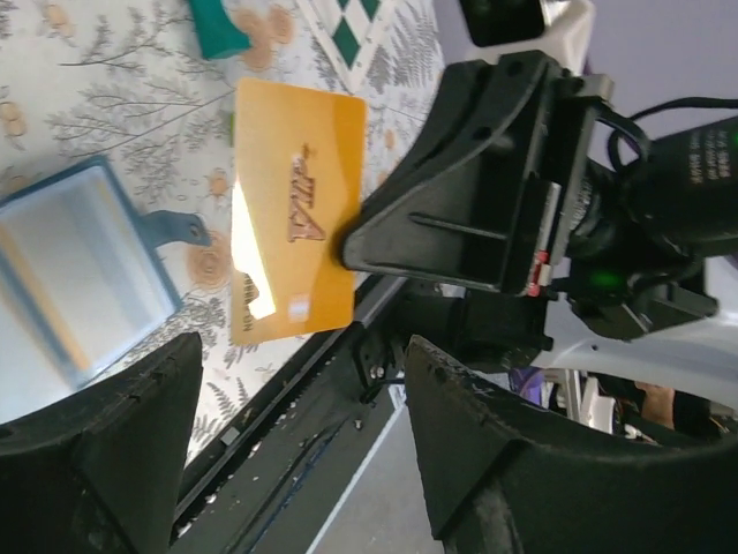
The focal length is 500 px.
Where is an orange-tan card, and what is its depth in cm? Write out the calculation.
Pixel: (299, 141)
Edge pixels: (288, 336), (301, 88)
Apparent size = sqrt((301 - 288)^2 + (336 - 88)^2) = 248 px
Actual size ≈ 8.3 cm
Distance = focal length * actual size / apparent size = 500 * 8.3 / 248 = 16.7 cm
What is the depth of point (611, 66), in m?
0.585
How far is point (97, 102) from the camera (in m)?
0.276
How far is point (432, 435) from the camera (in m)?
0.113
